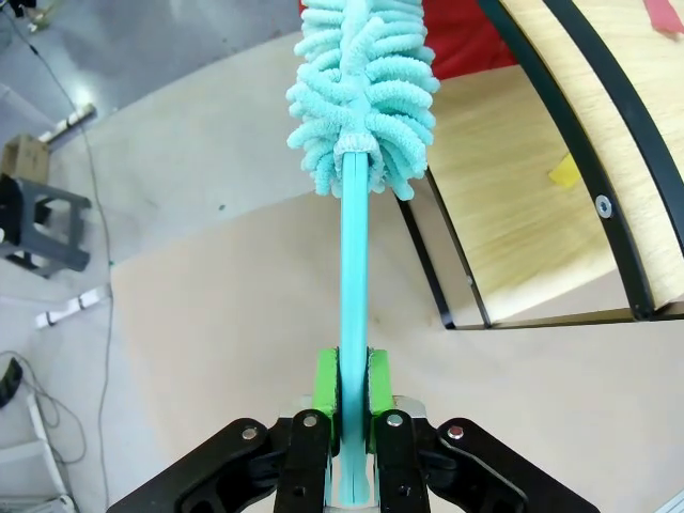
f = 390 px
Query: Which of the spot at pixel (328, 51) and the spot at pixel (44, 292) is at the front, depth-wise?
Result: the spot at pixel (328, 51)
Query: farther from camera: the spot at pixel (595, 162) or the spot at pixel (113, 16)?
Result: the spot at pixel (113, 16)
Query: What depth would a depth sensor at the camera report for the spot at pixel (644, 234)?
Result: 9.2 centimeters
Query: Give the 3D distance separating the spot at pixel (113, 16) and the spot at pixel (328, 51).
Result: 251.1 centimeters
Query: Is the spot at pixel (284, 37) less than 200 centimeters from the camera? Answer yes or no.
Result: yes
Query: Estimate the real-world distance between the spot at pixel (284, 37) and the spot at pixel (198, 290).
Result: 151.8 centimeters
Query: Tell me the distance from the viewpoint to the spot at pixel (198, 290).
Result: 44.7 centimeters
